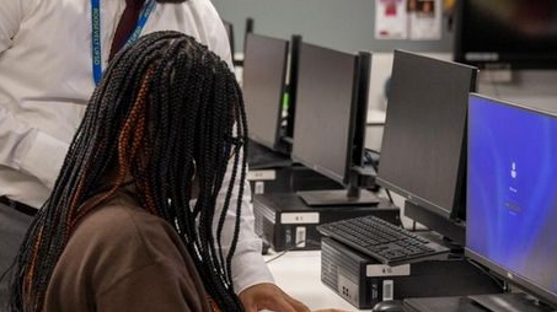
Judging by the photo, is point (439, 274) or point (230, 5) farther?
point (230, 5)

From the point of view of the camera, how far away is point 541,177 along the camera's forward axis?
2.17 m

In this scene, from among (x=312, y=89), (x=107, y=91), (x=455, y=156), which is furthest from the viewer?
(x=312, y=89)

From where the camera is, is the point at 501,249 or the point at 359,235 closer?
the point at 501,249

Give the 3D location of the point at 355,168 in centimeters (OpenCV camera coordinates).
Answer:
(20, 3, 329)

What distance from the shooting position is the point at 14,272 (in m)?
1.99

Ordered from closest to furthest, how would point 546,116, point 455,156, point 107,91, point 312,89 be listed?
point 107,91, point 546,116, point 455,156, point 312,89

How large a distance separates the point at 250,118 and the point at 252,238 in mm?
1848

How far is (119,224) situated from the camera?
5.21 feet

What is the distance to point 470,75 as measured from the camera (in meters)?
2.63

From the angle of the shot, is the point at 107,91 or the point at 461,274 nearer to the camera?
the point at 107,91

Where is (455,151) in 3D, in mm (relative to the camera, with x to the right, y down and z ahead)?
(375, -9, 2668)

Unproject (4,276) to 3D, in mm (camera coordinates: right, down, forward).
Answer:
(-464, 205, 2133)

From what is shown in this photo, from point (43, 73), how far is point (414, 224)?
1.32 metres

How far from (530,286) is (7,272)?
2.98 feet

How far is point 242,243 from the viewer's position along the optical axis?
2.36 metres

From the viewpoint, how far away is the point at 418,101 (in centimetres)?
289

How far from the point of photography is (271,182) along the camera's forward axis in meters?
3.78

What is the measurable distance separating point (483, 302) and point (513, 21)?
400cm

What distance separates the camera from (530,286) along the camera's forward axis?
2.24 meters

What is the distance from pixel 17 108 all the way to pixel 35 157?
16 centimetres

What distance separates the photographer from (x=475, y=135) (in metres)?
2.47

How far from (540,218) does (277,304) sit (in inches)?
19.4
